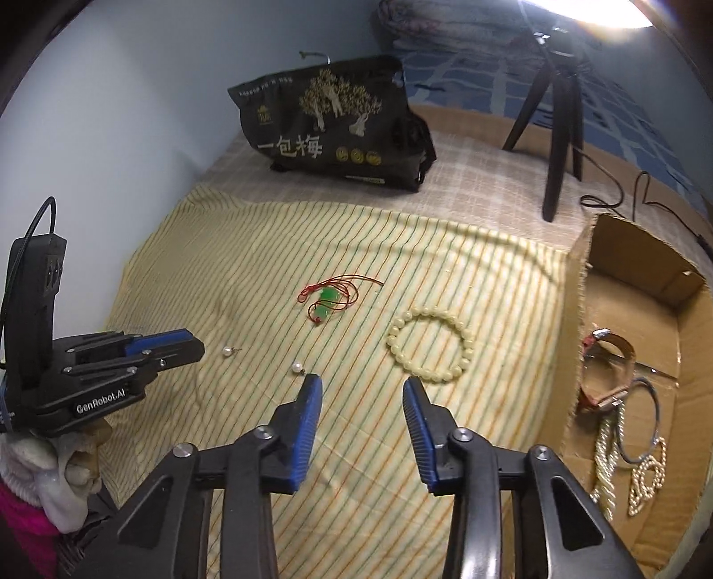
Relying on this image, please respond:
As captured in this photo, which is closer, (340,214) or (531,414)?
(531,414)

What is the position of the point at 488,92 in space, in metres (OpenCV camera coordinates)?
(0.268, -0.449, 0.385)

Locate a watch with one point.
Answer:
(608,369)

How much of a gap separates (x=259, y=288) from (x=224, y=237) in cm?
10.6

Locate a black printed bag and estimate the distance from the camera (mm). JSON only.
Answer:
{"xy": [334, 129], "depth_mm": 240}

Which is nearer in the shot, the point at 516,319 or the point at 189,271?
the point at 516,319

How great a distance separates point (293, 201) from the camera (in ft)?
0.996

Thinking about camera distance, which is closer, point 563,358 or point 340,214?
point 563,358

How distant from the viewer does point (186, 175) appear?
1.269 ft

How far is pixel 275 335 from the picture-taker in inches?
9.11

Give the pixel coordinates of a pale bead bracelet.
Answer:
(430,350)

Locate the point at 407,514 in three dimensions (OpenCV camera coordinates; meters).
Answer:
(0.034, 0.140, 0.147)

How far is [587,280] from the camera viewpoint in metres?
0.177

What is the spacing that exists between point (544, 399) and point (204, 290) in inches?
13.31

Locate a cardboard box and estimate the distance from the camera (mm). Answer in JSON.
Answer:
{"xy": [579, 285], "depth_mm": 126}

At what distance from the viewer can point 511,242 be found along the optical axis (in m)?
0.209

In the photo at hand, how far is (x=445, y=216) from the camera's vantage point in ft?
0.804

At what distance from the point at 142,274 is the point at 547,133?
2.147 ft

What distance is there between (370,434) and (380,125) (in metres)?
0.260

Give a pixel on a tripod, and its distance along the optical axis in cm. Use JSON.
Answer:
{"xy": [556, 133], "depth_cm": 16.8}

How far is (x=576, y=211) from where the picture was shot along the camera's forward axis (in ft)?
0.711

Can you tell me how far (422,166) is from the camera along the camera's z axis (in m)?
0.263

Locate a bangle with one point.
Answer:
(642, 421)
